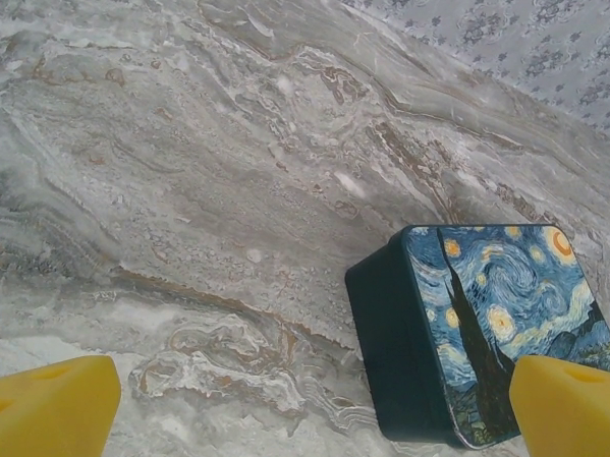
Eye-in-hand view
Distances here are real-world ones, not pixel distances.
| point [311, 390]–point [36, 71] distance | 28 cm |
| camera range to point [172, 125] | 29 cm |
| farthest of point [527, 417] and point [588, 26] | point [588, 26] |
